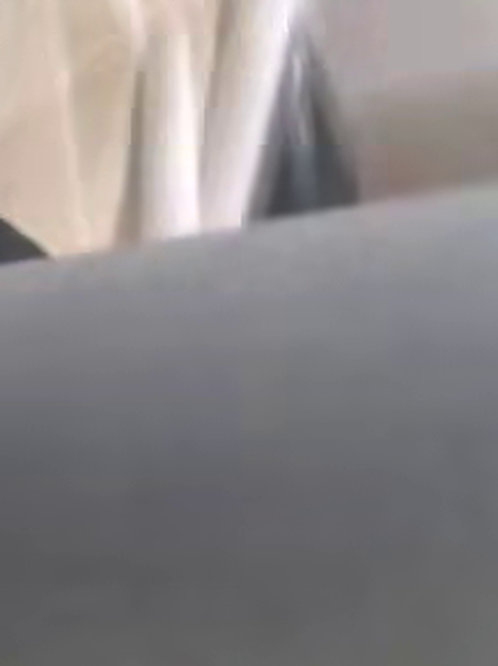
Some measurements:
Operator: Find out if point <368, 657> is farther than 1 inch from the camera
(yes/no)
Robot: Yes
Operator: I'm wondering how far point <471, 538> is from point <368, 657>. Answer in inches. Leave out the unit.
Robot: 0.3
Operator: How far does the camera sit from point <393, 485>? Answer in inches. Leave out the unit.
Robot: 1.9
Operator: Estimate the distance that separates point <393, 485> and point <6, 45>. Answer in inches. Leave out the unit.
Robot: 10.6
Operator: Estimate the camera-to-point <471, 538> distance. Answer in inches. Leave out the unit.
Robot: 1.8
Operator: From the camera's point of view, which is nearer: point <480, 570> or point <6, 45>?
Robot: point <480, 570>
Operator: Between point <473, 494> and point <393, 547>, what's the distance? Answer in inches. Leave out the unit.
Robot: 0.2
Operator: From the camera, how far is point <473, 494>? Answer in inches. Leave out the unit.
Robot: 1.9
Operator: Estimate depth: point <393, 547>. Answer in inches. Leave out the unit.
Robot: 1.9
